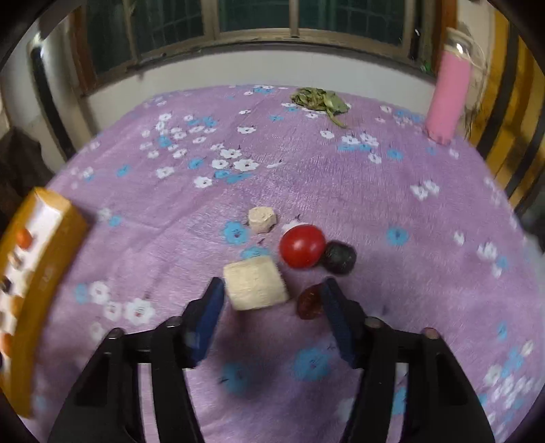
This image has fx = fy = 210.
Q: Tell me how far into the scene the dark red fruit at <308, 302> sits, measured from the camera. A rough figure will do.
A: 12 cm
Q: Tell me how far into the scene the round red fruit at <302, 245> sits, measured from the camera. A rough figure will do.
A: 13 cm
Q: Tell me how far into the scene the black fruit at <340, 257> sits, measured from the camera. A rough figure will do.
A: 13 cm
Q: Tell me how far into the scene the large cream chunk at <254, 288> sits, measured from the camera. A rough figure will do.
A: 11 cm
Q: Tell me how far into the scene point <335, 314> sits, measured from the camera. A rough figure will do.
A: 9 cm
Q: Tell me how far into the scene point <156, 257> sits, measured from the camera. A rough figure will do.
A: 15 cm
